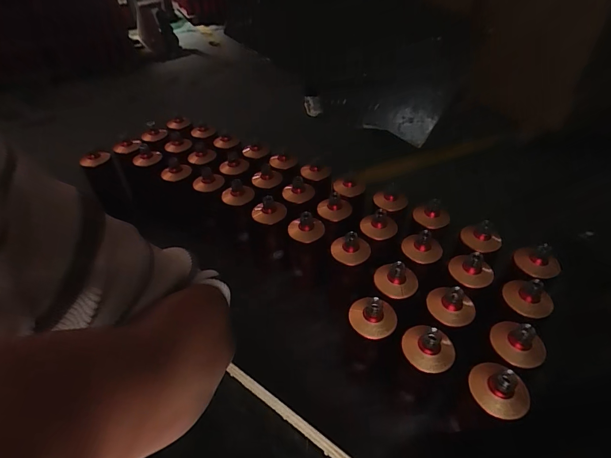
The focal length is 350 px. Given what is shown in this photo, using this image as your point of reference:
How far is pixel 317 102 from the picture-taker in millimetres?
2277

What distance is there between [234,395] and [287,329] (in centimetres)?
30.7

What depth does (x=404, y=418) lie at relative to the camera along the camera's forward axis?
624mm

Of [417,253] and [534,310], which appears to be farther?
[417,253]

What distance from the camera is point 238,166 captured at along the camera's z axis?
969 mm

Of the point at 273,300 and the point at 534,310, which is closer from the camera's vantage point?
the point at 534,310

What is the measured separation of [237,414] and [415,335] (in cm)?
29.4

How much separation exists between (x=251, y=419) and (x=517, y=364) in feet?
1.34

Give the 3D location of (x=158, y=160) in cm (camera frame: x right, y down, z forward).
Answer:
(-42.7, -20.0, 102.5)

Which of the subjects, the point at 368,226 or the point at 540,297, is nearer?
the point at 540,297

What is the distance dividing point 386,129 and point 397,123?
5.24 inches

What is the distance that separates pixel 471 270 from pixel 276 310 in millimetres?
428

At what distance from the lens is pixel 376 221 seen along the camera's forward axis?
751 millimetres

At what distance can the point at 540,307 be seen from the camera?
59.9cm

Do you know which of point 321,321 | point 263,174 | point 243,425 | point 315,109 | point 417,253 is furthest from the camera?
point 315,109

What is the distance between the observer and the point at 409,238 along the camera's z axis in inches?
28.81

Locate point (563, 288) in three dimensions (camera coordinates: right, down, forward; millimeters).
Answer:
(1148, 263, 1567)

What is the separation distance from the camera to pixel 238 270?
0.88m

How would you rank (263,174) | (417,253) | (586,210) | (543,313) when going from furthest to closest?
(586,210)
(263,174)
(417,253)
(543,313)

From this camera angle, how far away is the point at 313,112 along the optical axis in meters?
2.46

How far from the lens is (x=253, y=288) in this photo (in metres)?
0.86

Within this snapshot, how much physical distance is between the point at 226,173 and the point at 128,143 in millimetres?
395

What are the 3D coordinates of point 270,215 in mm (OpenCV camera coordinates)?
(-79, -29, 793)
